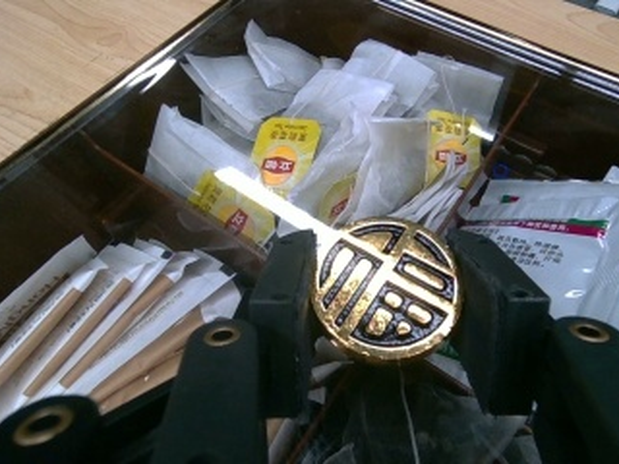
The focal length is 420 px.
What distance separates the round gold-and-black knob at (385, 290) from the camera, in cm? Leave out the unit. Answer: 8.5
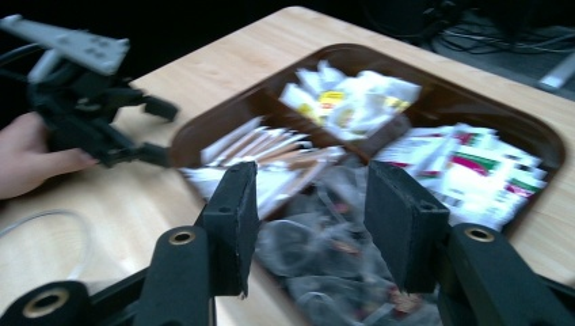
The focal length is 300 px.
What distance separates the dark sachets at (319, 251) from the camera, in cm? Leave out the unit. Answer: 20.7
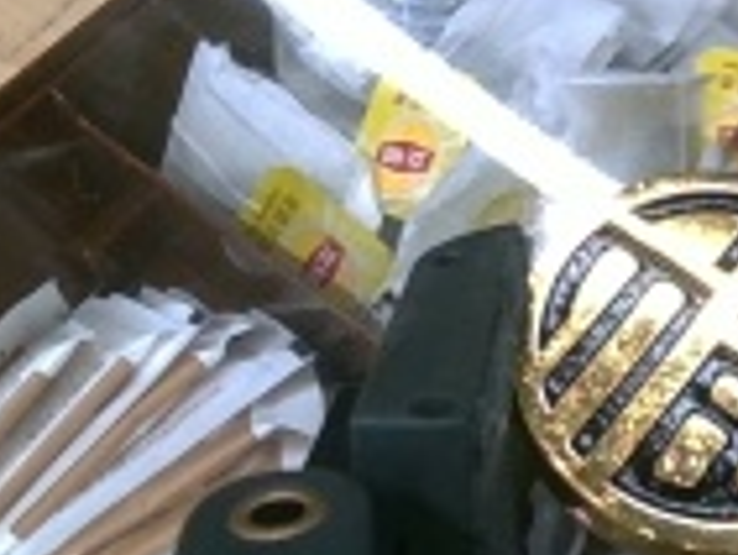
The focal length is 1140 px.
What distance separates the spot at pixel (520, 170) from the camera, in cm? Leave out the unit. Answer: 21.2
